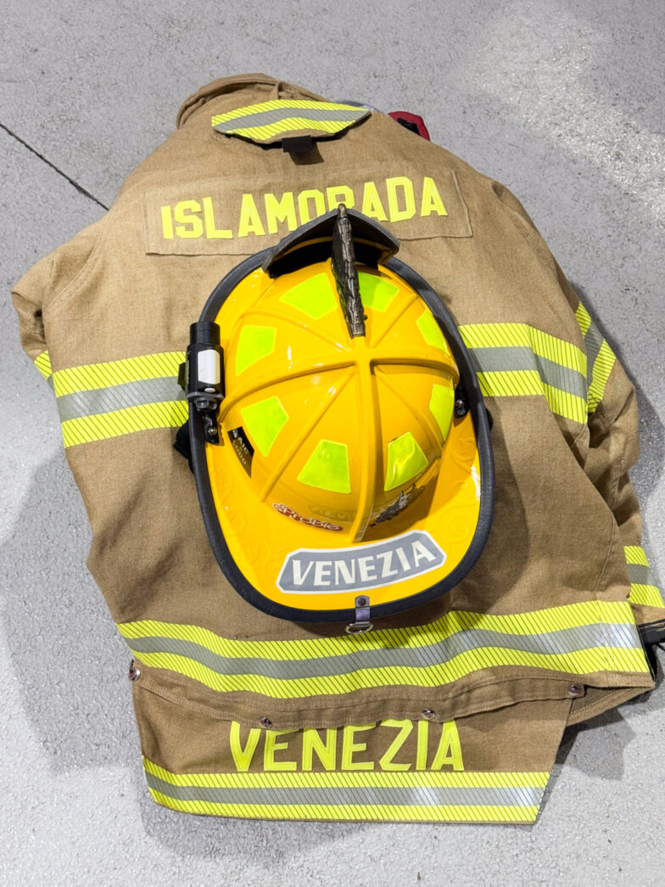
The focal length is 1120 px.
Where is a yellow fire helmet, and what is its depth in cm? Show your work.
Location: (337, 429)
Edge pixels: (309, 222), (366, 627)
Size in the image = √((366 − 309)² + (627 − 222)²) = 409 px
Physical size ≈ 37.0 cm
Distance = focal length × physical size / size in the image = 1120 × 37.0 / 409 = 101.3 cm
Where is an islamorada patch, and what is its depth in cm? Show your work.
Location: (296, 207)
Edge pixels: (144, 220), (461, 199)
Size in the image = √((461 − 144)² + (220 − 199)²) = 318 px
Physical size ≈ 33.0 cm
Distance = focal length × physical size / size in the image = 1120 × 33.0 / 318 = 116.2 cm
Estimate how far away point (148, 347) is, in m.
1.144
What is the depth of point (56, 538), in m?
1.335
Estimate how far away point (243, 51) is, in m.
1.490
